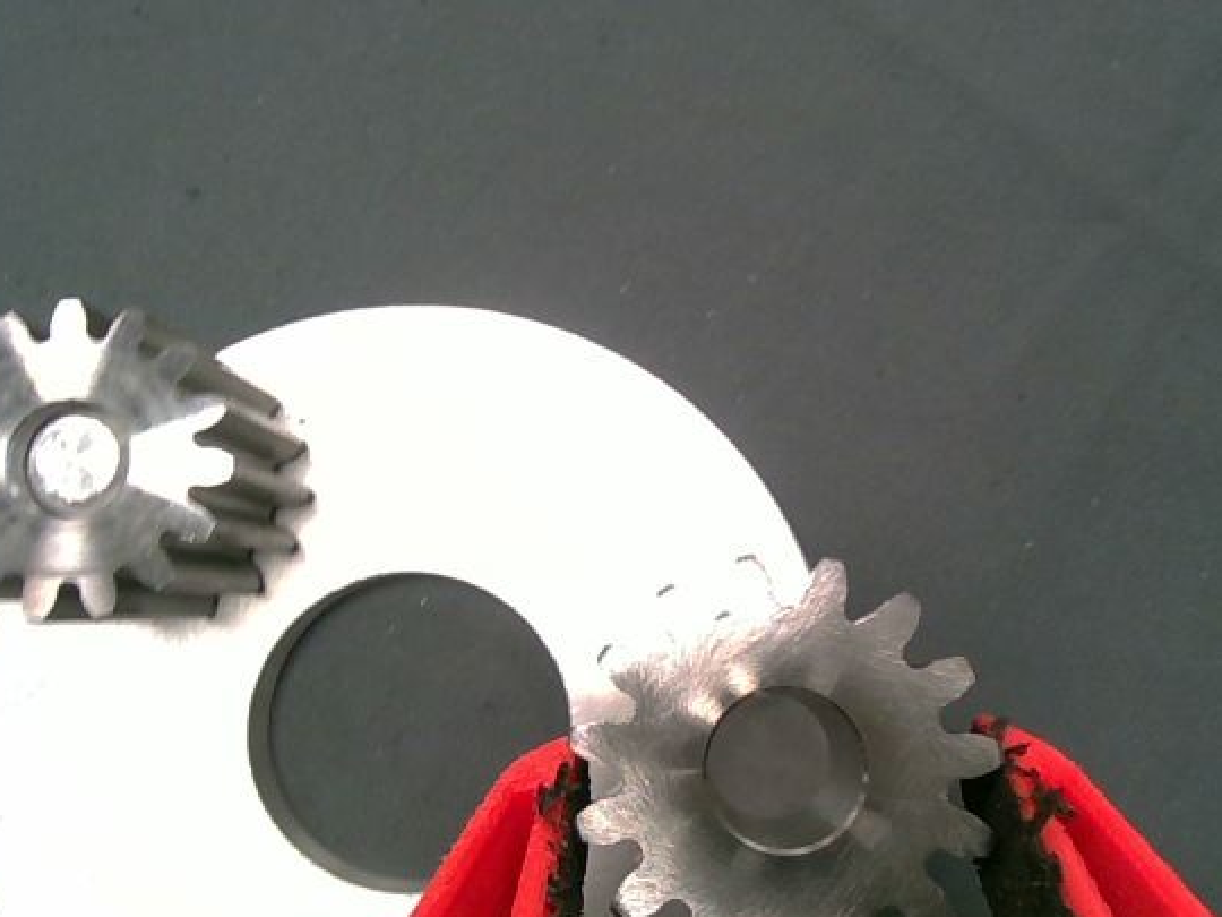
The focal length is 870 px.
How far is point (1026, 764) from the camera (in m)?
0.083
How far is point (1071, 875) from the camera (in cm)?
7.2
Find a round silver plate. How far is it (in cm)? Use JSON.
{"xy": [498, 453], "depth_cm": 14.0}
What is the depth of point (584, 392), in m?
0.143
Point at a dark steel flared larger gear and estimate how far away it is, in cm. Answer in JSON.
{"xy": [775, 723], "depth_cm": 8.3}
